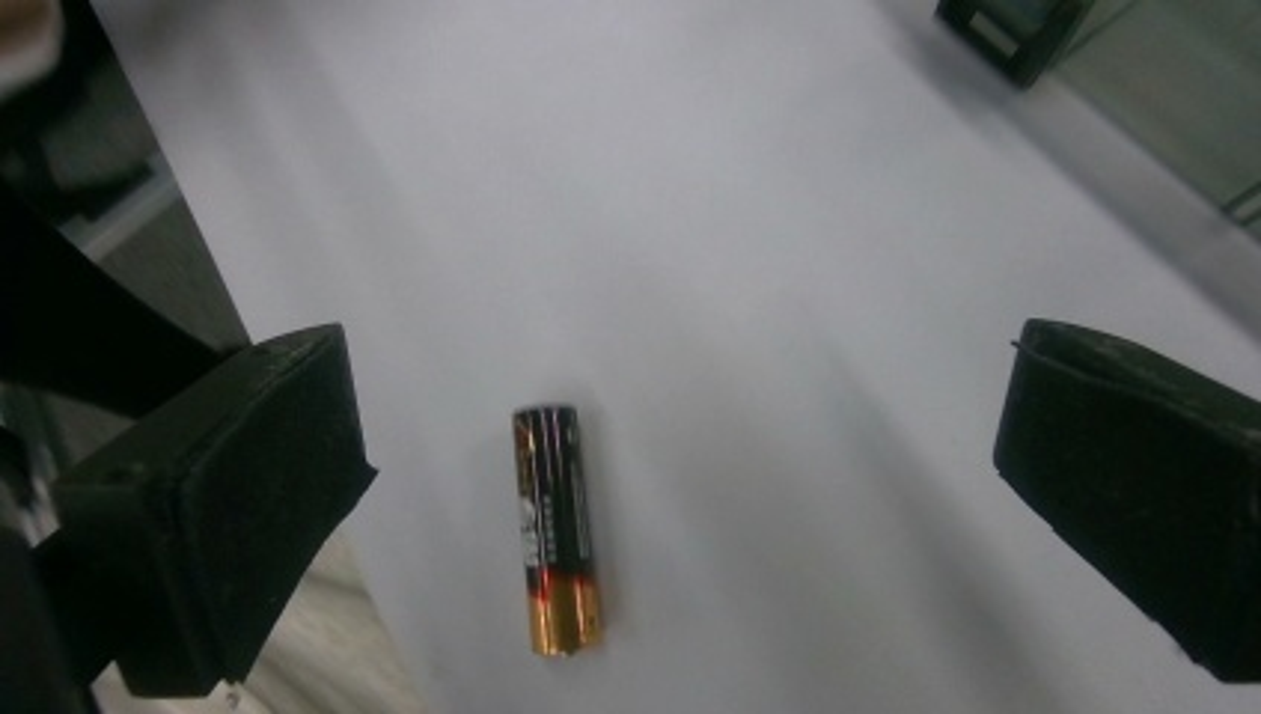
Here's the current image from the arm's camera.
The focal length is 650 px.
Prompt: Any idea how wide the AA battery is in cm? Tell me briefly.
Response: About 1.3 centimeters across.

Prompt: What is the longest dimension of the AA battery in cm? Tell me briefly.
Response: It's 5.0 centimeters long.

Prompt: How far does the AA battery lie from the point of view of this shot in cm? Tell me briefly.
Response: It's 13.1 centimeters away.

